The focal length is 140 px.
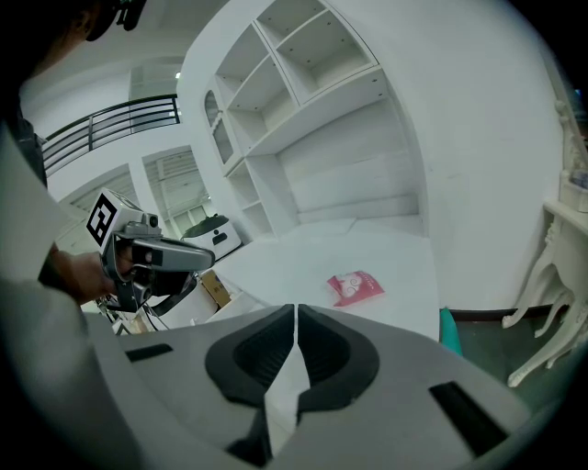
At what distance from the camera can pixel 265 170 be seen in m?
0.754

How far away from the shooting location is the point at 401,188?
49.9 cm

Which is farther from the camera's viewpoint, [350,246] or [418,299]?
[350,246]

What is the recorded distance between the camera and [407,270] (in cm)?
27.0

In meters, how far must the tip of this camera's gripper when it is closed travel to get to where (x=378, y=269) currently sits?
0.302

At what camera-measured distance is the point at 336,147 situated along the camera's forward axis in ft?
1.946

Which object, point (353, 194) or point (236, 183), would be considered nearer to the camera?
point (353, 194)

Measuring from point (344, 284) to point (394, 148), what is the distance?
58.4 centimetres

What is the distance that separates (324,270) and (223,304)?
1.078m

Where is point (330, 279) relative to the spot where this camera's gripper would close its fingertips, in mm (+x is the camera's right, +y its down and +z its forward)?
(90, 48, 207)

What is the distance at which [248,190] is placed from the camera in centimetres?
95.0

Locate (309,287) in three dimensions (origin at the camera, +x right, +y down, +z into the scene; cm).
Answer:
(3.7, 13.5, 35.2)

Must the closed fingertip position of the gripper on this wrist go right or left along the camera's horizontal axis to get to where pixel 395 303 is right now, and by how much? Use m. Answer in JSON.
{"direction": "right", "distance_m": 0.197}

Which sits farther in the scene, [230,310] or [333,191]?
[333,191]

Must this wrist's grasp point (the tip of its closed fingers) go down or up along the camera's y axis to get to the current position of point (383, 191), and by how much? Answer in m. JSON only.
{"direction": "up", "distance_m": 0.260}

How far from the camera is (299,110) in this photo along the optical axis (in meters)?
0.384

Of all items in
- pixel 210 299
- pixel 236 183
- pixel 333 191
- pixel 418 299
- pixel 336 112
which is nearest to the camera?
pixel 418 299

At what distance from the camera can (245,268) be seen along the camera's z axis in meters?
0.604

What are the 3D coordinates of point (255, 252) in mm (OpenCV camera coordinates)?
(-217, 91, 748)

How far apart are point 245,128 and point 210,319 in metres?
0.955

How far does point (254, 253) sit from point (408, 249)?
678mm

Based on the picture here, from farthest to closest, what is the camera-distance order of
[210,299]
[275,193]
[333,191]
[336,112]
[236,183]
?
[210,299] → [236,183] → [275,193] → [333,191] → [336,112]

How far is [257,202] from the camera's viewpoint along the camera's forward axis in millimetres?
769

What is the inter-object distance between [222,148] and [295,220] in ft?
2.226

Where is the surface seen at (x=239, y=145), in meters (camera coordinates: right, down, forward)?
(-0.300, -0.490, 0.637)

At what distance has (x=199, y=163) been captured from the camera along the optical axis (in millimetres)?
1657

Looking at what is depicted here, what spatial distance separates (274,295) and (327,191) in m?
0.607
